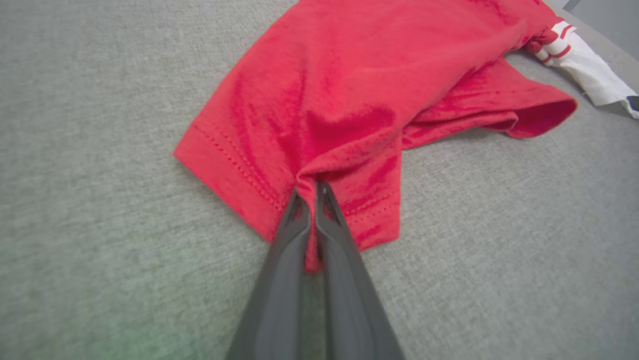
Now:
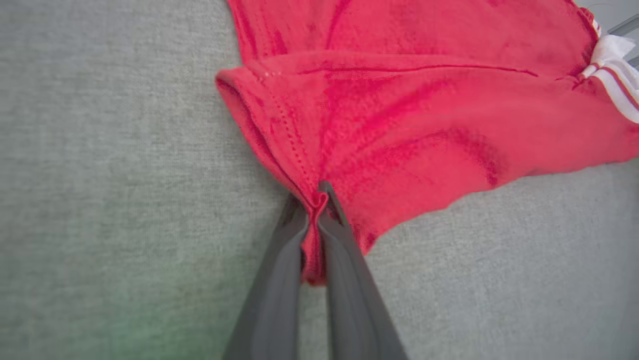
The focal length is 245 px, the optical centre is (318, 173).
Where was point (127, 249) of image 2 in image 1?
out of view
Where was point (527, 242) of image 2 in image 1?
[455, 196]
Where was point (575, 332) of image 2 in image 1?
[578, 290]
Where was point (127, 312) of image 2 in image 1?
out of view
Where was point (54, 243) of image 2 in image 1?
out of view
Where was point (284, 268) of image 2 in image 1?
on the gripper
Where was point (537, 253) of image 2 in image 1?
[475, 205]
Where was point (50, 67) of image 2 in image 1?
out of view
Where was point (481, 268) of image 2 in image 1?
[392, 245]
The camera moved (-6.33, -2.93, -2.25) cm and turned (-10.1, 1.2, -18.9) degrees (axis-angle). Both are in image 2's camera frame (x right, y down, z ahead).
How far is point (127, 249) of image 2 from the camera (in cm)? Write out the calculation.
Match in image 1: out of view, so can't triangulate
Depth by eye ≈ 7.7 cm
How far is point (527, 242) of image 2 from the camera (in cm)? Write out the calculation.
Match in image 1: (455, 196)
Lens distortion: too large to triangulate
Depth by eye ≈ 13.5 cm
